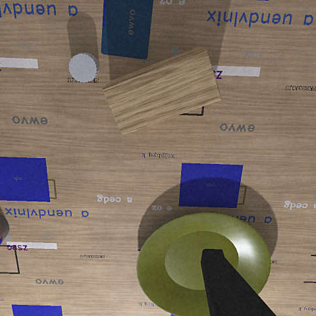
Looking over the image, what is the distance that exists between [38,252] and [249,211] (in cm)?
31.9

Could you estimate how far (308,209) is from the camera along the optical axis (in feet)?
1.437

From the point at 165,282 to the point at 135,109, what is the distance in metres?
0.289

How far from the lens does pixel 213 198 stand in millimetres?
431

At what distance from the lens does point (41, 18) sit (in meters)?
0.344

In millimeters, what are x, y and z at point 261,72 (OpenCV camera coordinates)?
(122, -102, 367)

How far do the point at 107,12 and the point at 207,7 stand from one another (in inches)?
4.32

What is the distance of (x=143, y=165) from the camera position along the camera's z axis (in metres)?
0.412

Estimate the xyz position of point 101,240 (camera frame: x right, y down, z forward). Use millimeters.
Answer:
(-84, 123, 458)

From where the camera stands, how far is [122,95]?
12.59 inches

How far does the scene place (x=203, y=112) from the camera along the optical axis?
15.16 inches

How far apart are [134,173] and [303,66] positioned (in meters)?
0.246

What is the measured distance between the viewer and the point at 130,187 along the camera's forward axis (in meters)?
0.424

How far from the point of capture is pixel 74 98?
1.241 ft

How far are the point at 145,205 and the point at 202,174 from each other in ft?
0.301

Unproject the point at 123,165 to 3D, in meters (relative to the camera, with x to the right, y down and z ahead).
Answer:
(-0.046, 0.010, 0.412)

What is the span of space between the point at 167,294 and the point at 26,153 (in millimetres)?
297

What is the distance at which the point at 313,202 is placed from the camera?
434 millimetres
